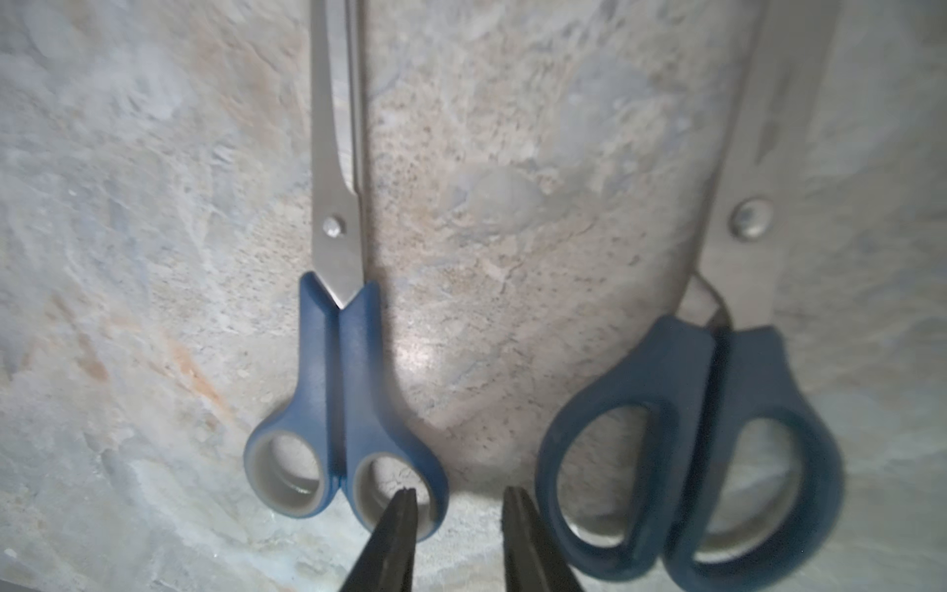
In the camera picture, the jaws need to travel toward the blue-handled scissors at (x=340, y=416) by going up.
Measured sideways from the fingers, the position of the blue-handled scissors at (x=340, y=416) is 0.036 m to the left.
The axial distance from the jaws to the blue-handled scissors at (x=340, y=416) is 0.011 m.
